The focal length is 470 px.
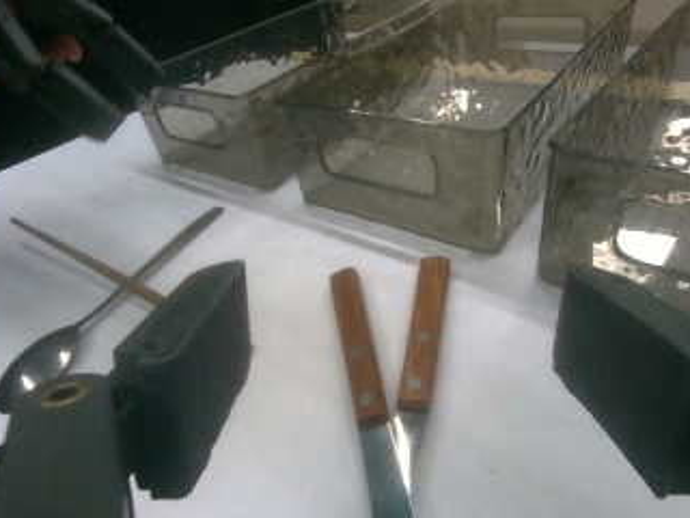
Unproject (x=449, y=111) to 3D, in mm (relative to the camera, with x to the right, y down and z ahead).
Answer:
(96, -135, 425)

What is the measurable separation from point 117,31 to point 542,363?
0.32 meters

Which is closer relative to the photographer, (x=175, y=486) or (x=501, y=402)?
(x=175, y=486)

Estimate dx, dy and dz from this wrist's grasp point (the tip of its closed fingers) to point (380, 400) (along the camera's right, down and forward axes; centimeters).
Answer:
(0.2, 4.9, 8.0)

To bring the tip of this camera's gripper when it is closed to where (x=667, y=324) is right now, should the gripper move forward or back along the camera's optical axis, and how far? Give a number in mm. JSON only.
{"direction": "back", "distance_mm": 41}

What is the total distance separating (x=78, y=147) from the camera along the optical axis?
50.6 cm

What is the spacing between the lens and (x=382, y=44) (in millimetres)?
392

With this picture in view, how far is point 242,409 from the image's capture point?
0.22 metres

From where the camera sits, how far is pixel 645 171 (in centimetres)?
17.4

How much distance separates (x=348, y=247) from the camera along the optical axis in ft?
0.97

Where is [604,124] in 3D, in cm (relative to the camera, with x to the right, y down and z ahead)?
(14.2, -7.3, 25.0)

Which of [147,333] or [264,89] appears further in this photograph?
[264,89]

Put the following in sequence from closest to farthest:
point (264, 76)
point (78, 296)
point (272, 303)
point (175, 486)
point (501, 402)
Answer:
point (175, 486), point (501, 402), point (272, 303), point (78, 296), point (264, 76)

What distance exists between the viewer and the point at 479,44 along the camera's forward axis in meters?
0.45

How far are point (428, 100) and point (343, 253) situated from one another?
230 mm

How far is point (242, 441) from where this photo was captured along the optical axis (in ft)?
0.67

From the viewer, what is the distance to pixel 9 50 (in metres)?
0.24

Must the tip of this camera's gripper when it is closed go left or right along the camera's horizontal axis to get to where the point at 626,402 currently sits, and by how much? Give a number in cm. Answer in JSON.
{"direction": "right", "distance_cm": 3.5}

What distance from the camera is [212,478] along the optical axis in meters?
0.19

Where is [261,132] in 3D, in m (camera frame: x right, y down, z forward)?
(-0.059, -0.091, 0.339)

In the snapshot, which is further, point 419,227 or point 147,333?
point 419,227

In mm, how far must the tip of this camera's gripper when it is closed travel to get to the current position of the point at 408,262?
166

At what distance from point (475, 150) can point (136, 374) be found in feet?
0.65

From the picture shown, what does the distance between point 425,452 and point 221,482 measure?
8.4 cm

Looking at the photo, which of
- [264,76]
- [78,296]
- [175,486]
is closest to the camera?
[175,486]

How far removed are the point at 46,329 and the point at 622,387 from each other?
1.011 feet

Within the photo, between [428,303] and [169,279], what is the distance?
6.65 inches
